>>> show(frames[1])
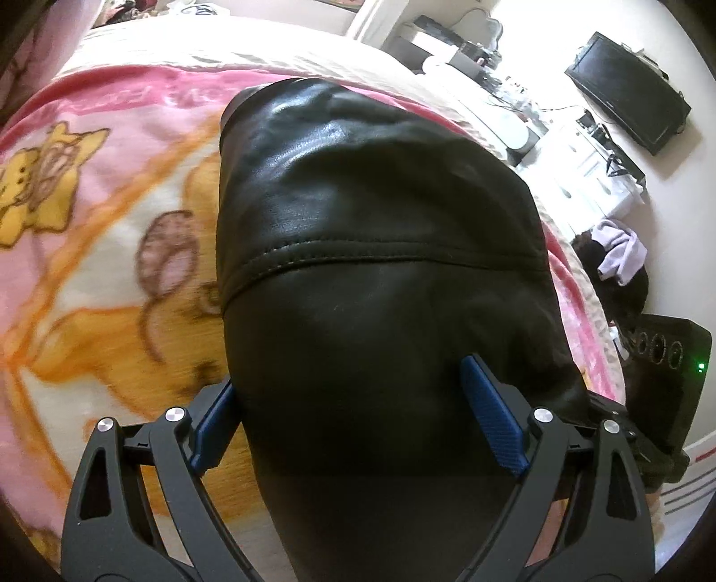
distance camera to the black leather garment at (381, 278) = 105 millimetres
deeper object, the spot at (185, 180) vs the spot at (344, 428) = the spot at (185, 180)
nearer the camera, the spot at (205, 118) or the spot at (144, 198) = the spot at (144, 198)
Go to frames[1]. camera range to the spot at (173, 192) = 180 millimetres
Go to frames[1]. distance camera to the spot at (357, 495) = 76 millimetres
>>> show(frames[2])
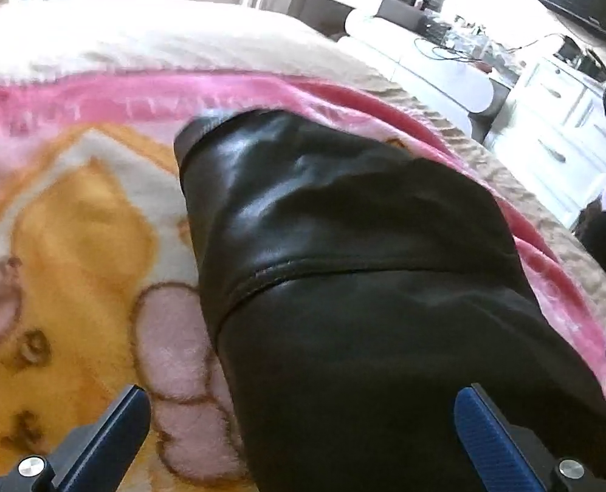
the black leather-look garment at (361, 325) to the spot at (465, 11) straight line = 2228 millimetres
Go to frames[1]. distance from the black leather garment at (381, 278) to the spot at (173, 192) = 190 millimetres
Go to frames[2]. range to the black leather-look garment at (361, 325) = 144 millimetres
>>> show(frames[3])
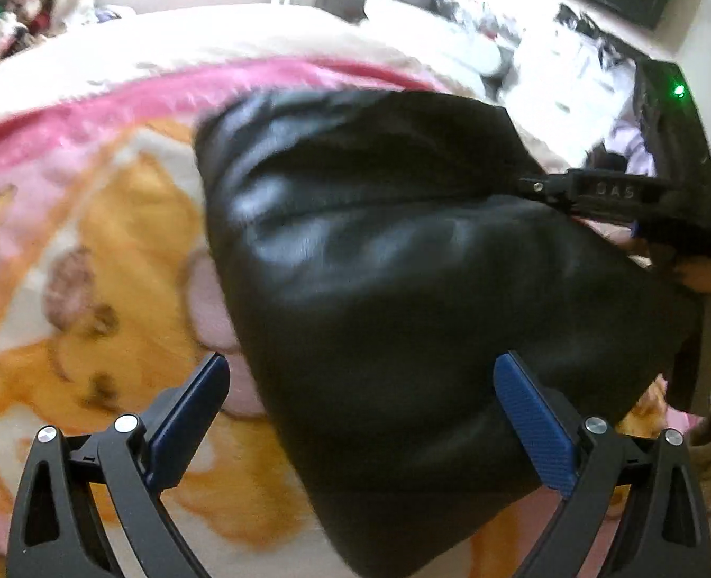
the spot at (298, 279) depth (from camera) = 132 millimetres
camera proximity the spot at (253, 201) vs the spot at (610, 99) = the spot at (253, 201)
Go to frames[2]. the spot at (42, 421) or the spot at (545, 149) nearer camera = the spot at (42, 421)
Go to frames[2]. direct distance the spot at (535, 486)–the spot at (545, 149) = 1437 millimetres
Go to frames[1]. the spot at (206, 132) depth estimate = 228 millimetres
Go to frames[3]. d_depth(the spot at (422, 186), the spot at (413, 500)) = 74 millimetres
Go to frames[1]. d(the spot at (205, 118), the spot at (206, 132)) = 36 millimetres
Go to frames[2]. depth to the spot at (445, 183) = 231 millimetres
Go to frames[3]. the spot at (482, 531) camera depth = 150 millimetres
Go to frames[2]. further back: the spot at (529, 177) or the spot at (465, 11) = the spot at (465, 11)
